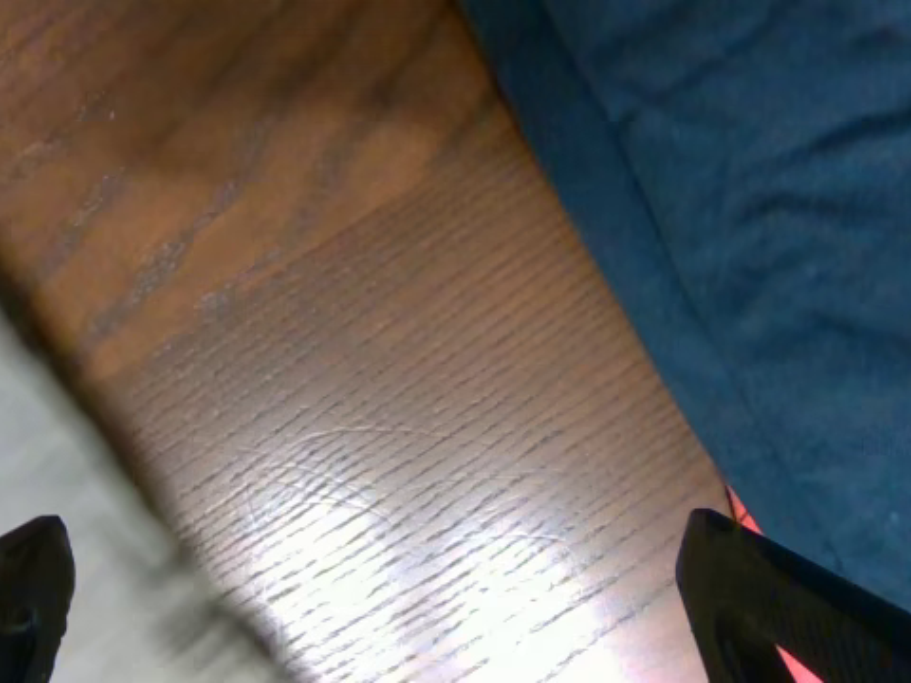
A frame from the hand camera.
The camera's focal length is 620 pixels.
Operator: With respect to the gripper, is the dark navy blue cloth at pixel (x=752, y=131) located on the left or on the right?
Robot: Going by the photo, right.
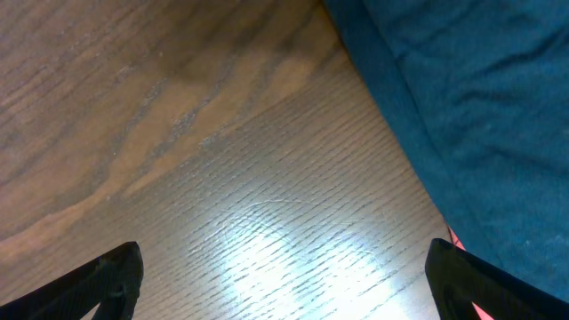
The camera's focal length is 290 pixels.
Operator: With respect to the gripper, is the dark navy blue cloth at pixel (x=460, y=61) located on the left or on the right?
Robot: Going by the photo, right.
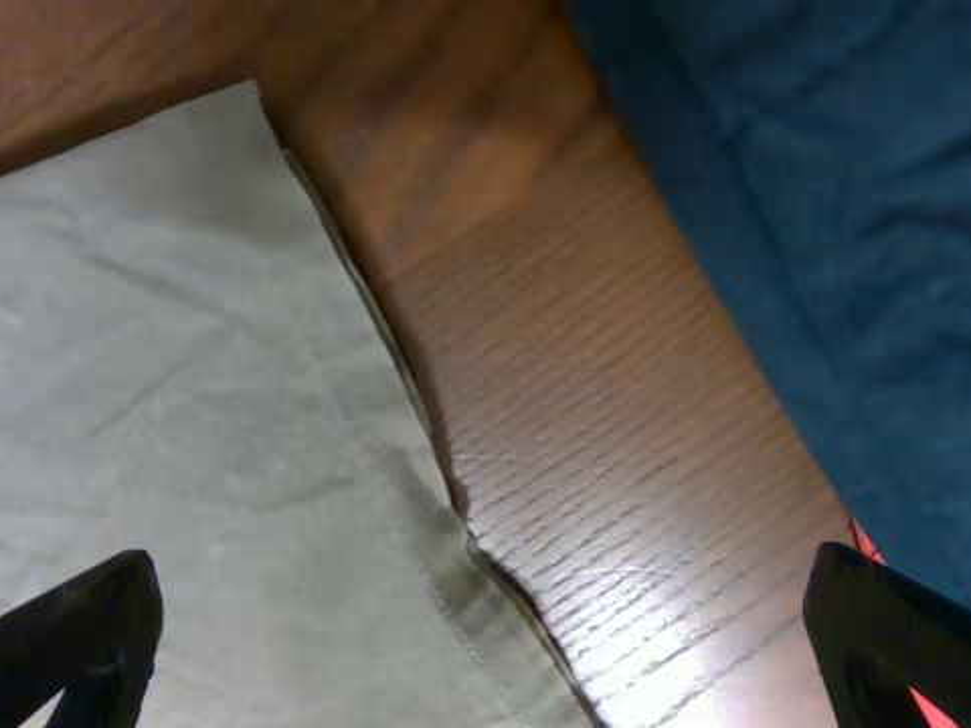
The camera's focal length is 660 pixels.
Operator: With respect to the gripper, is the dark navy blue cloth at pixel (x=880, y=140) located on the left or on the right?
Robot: Going by the photo, right.
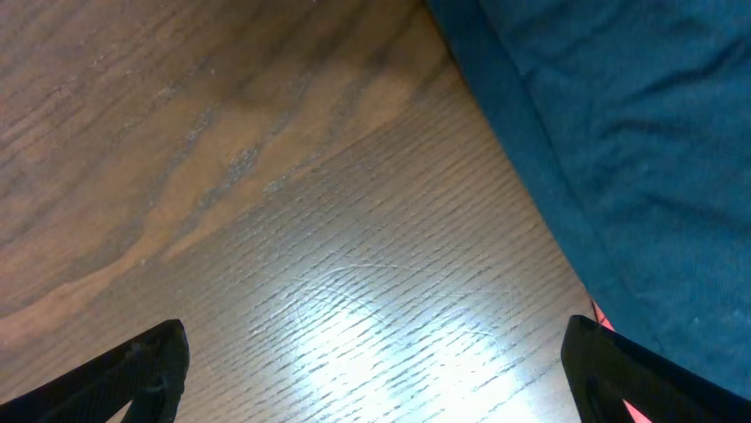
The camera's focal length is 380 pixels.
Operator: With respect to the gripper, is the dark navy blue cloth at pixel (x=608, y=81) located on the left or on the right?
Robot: Going by the photo, right.
